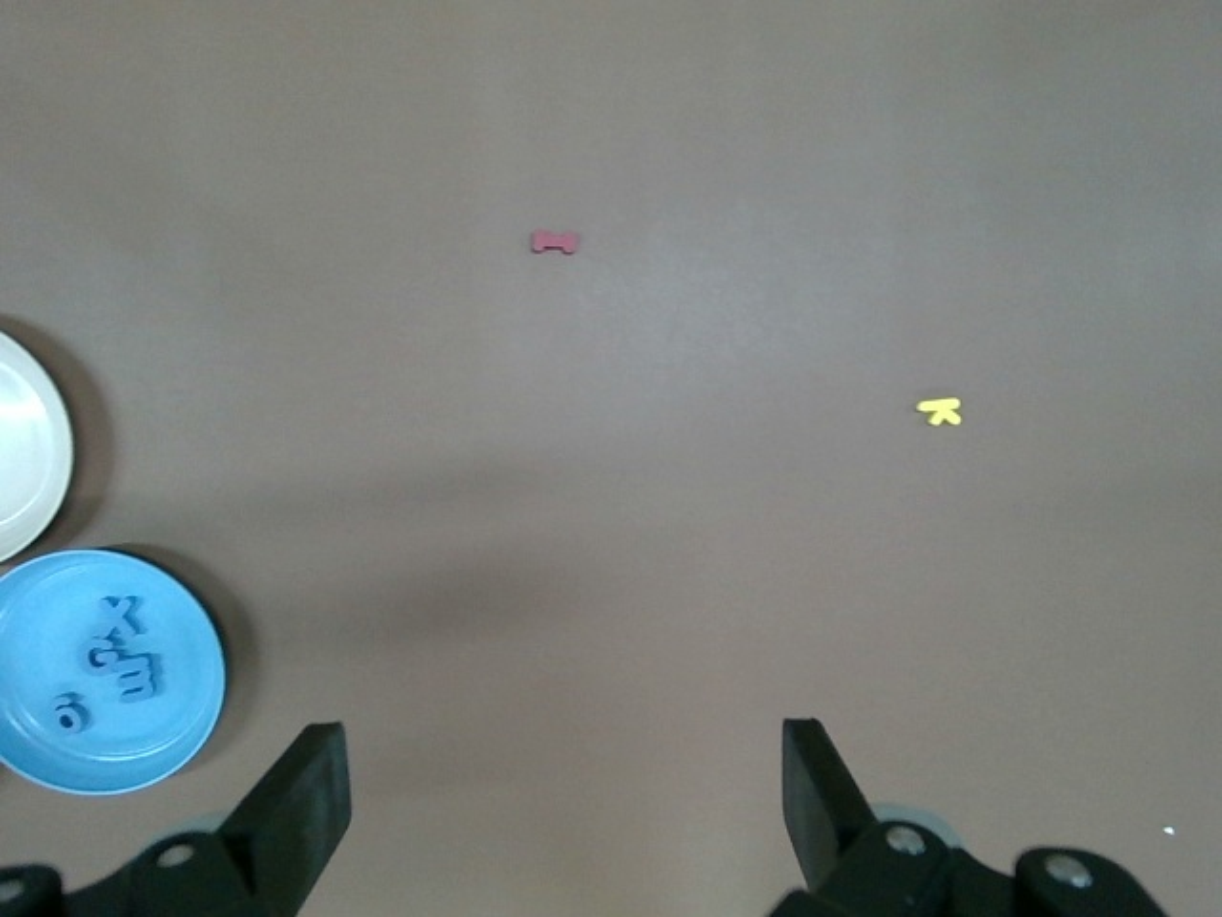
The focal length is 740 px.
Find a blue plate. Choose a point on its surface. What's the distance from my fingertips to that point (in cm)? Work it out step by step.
Where the fingertips would meet: pixel (566, 730), depth ≈ 16.4 cm
Blue plate: pixel (111, 660), depth ≈ 57.9 cm
Ahead = object depth - fingertip depth = 57.9 - 16.4 = 41.5 cm
Right of the fingertips ≈ -38.8 cm
Down from the fingertips ≈ 9.7 cm
Total distance = sqrt(ahead^2 + right^2 + down^2) = sqrt(41.5^2 + (-38.8)^2 + 9.7^2) = 57.6 cm
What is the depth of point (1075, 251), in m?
0.600
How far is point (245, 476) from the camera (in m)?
0.583
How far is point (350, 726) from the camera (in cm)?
60.9
